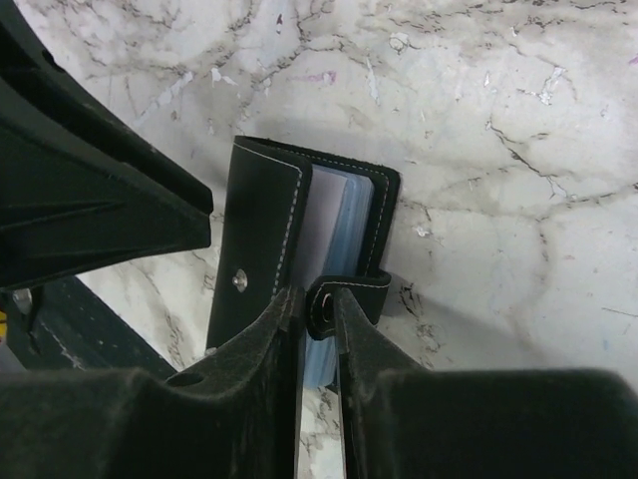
depth of the surface at x=585, y=77	0.133 meters
depth of the surface at x=300, y=208	0.151 meters
distance from the surface at x=177, y=274 to the surface at x=585, y=77	0.222 meters
